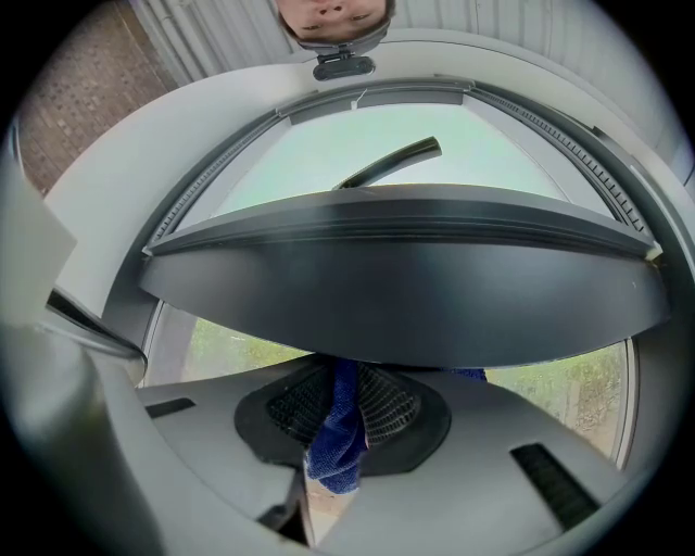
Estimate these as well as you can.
* **distance from camera to the spot at <396, 359> (centimetres):** 7.4
* **estimated depth of the spot at <338, 353> (centimetres):** 8.2
* **farther target (the spot at <391, 328>, the spot at <358, 179>):** spot at <358, 179>
